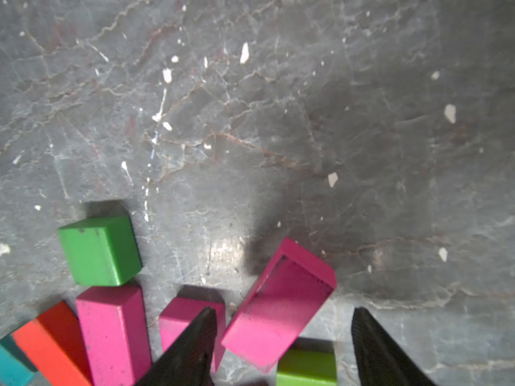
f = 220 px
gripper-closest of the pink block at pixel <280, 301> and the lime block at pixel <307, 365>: the pink block
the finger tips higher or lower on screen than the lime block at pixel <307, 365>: higher
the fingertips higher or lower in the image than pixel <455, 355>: higher
